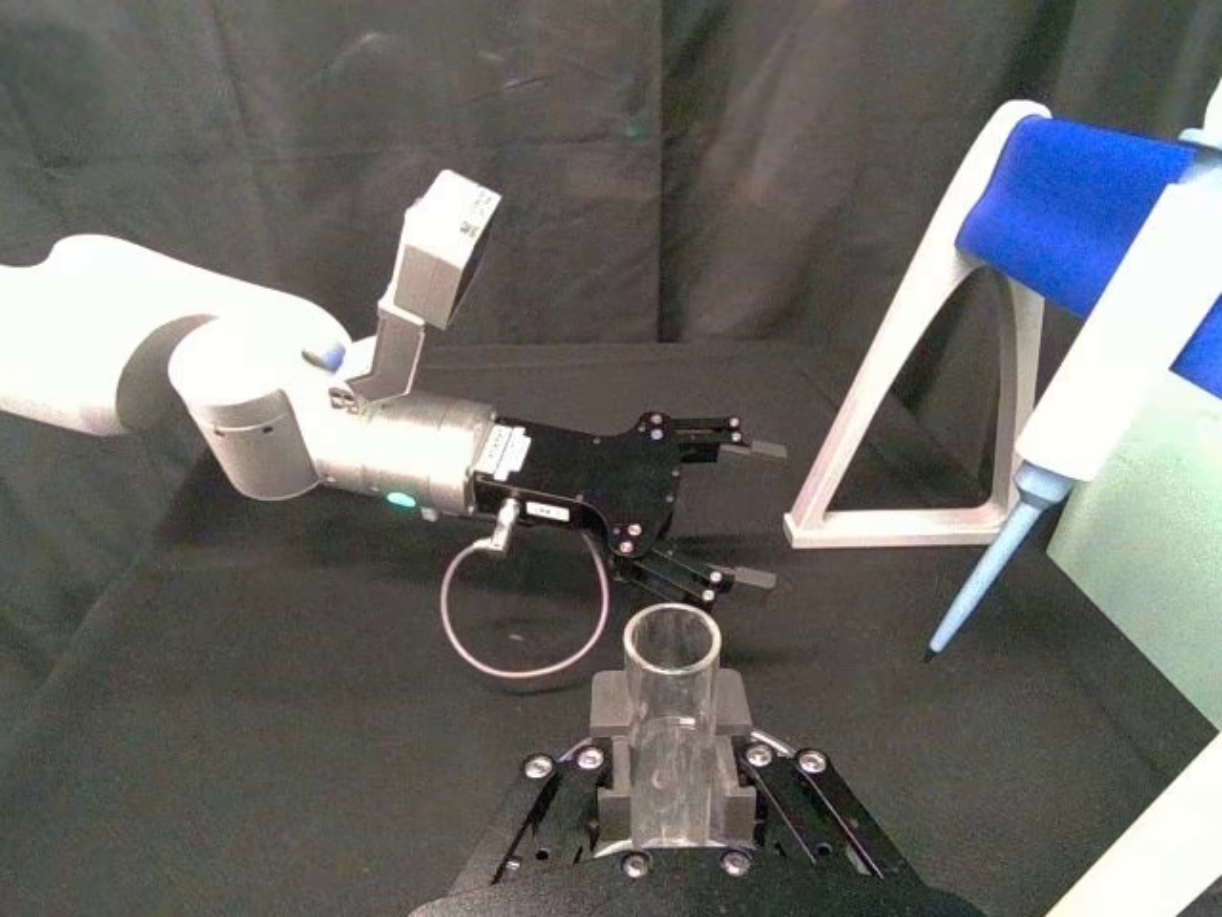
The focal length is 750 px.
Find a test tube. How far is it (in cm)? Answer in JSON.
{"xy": [673, 640], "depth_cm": 14.6}
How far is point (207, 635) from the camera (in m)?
0.422
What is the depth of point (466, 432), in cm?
36.1
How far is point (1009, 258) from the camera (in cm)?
36.4
